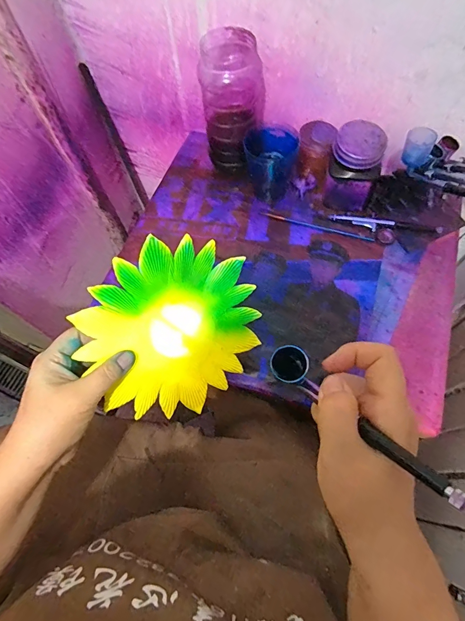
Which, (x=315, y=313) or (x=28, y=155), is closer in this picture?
(x=315, y=313)

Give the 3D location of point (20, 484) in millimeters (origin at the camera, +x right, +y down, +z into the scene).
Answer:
(-158, 129, 264)

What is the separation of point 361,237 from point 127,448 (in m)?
0.432

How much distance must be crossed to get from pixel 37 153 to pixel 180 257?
0.386m

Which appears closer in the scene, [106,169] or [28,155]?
[28,155]

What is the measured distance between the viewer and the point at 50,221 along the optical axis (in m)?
0.594

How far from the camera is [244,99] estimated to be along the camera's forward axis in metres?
0.461

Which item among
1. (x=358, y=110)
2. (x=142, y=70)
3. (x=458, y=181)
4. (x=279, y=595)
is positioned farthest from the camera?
(x=142, y=70)

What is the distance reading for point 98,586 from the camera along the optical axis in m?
0.261

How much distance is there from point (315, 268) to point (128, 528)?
1.198ft

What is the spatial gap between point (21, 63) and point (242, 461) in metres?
0.542

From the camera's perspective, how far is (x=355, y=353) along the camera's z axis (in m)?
0.223

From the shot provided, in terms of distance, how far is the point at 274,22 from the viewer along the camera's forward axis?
42.8 centimetres

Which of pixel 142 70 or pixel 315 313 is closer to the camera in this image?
pixel 315 313

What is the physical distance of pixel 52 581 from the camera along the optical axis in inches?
10.30

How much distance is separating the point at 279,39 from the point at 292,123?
0.107 meters

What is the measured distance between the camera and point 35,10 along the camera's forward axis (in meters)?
0.466

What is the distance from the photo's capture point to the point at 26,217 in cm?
54.7

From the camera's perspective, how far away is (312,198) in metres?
0.530

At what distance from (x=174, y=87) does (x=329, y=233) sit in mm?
329

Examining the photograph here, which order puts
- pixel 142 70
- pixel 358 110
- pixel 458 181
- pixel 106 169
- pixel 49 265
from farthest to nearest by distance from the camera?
1. pixel 106 169
2. pixel 49 265
3. pixel 142 70
4. pixel 358 110
5. pixel 458 181

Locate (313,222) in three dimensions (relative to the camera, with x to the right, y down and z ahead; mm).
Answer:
(115, -125, 507)

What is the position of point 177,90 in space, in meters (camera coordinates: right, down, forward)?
(-0.084, -0.338, 0.546)
